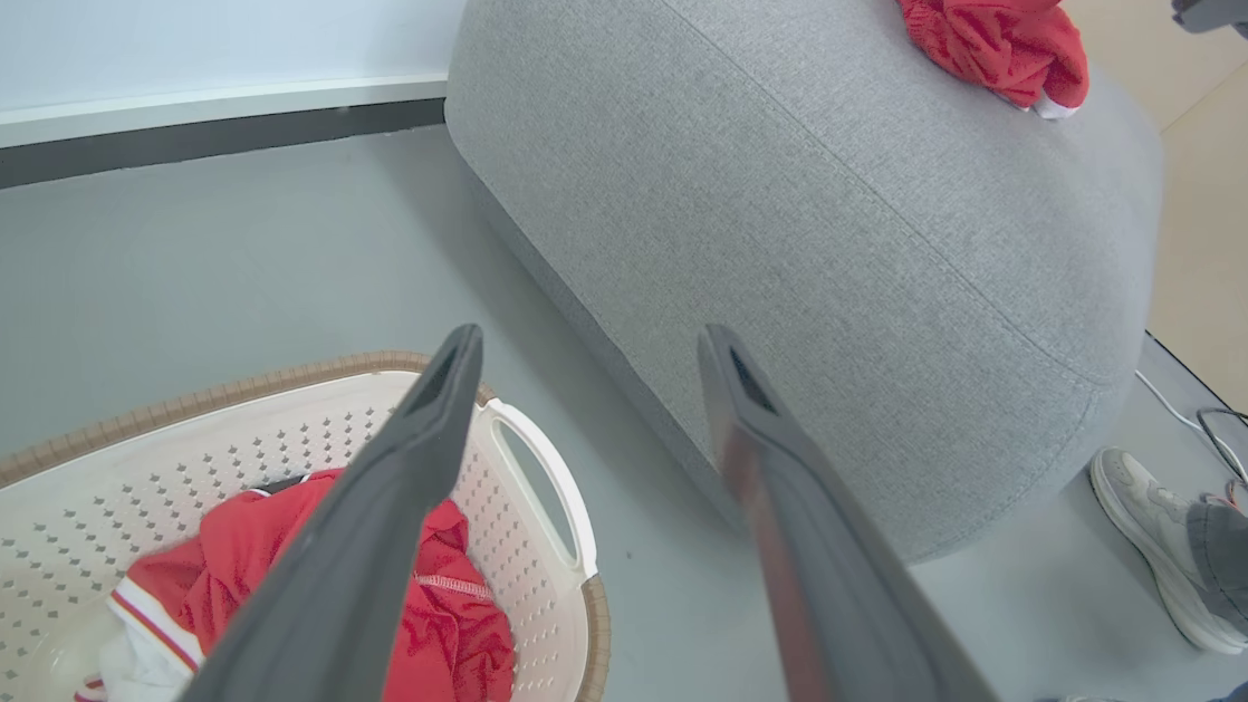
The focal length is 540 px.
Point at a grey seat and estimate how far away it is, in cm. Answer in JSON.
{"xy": [746, 173], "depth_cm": 32.3}
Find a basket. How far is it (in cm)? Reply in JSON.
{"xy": [1, 555], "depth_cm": 23.2}
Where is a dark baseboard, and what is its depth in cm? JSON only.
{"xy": [90, 156], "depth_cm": 44.7}
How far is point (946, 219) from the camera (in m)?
0.291
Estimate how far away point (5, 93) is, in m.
0.378
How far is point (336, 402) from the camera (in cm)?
31.9
